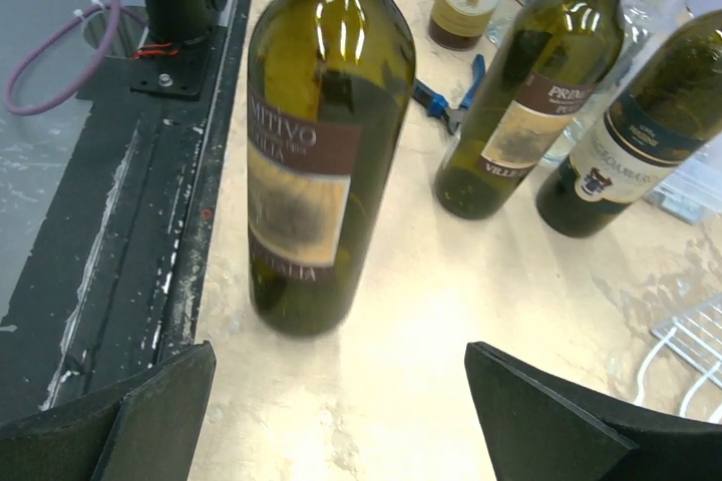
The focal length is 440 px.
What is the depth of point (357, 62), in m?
0.171
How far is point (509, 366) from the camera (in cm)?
11.2
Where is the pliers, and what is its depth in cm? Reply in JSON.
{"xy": [431, 100], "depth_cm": 49.2}
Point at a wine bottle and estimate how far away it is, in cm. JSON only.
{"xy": [331, 57], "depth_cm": 16.9}
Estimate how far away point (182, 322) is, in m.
0.344
